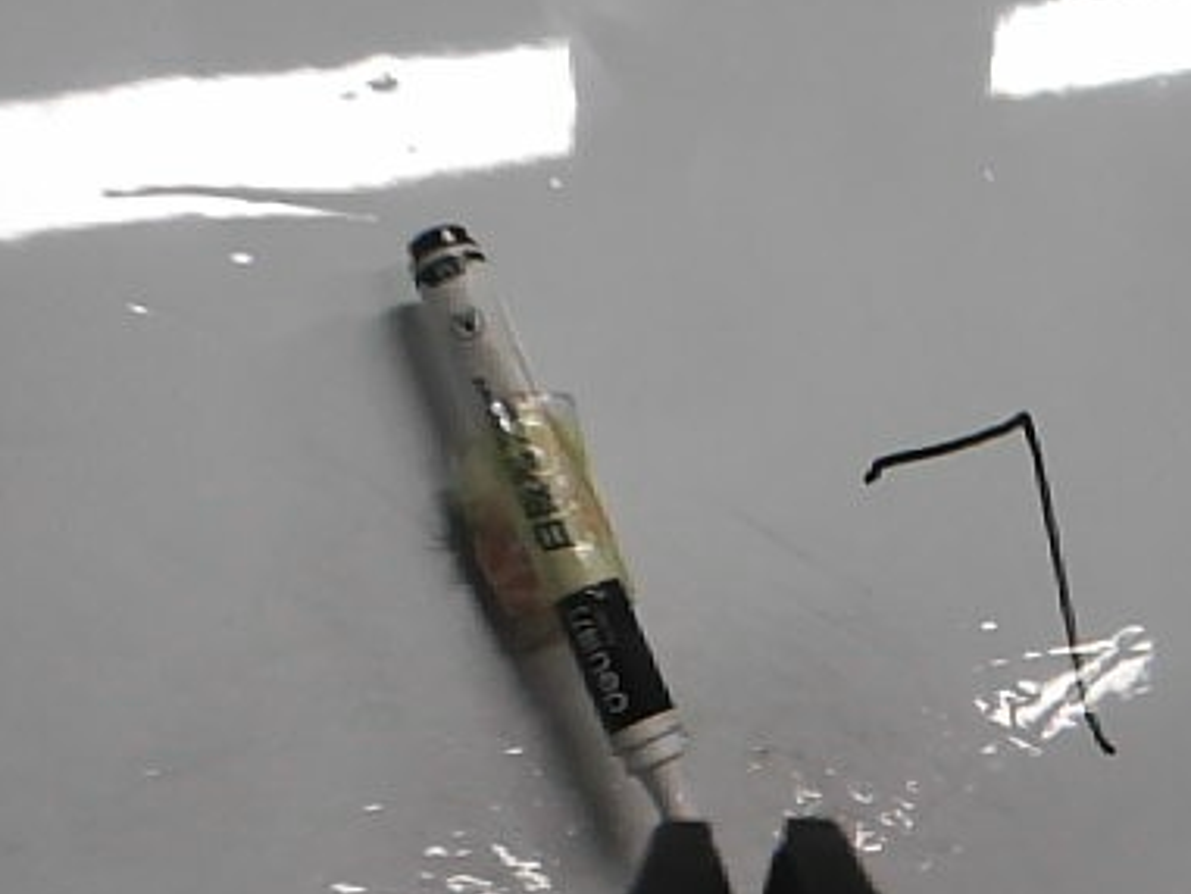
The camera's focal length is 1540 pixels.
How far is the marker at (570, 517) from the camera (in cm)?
31.2
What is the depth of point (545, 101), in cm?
35.2
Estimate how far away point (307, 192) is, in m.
0.320
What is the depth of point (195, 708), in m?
0.282
